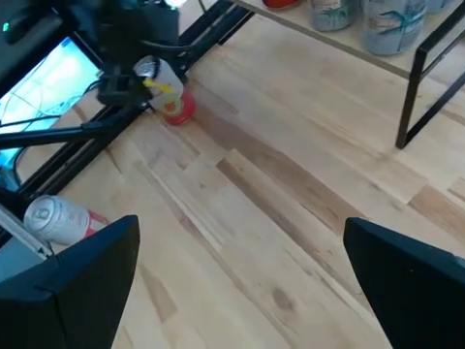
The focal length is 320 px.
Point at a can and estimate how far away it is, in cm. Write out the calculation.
Pixel: (60, 221)
Endpoints: (56, 242), (73, 204)
Span in pixels = √((73 − 56)² + (242 − 204)²) = 42 px
True span ≈ 5.9 cm
Depth = focal length × true span / span in pixels = 320 × 5.9 / 42 = 45.0 cm
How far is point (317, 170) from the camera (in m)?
0.46
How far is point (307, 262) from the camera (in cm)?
40.8
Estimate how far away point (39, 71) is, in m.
2.52
